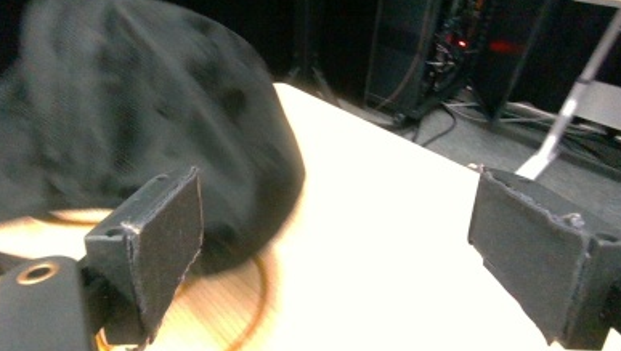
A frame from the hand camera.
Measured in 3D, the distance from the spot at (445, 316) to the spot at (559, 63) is 6 ft.
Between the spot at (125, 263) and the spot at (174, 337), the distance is 1 ft.
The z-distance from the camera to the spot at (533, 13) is 5 ft.
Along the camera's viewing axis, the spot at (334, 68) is 6 ft out.
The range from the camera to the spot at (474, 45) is 6 ft.
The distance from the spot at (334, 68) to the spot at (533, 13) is 3 ft.
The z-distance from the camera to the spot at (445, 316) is 1 ft.
